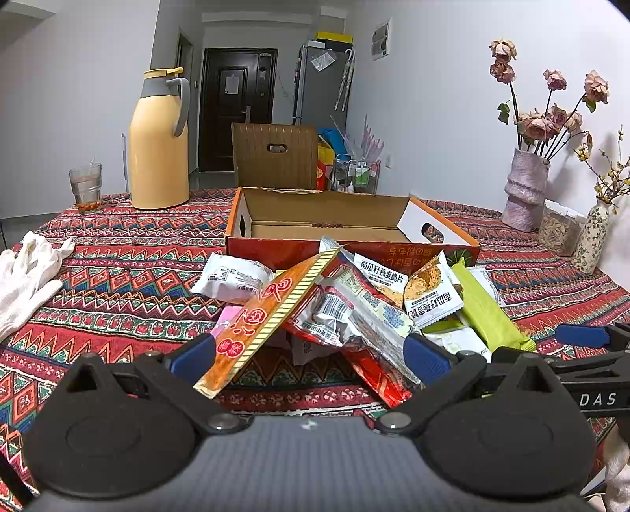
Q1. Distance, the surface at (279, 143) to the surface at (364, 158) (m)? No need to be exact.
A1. 1.43 metres

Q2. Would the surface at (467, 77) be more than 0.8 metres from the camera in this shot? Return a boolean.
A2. True

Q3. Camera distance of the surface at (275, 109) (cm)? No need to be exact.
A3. 436 centimetres

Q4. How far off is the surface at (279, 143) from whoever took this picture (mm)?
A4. 1218 millimetres

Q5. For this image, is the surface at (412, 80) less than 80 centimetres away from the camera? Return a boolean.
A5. False

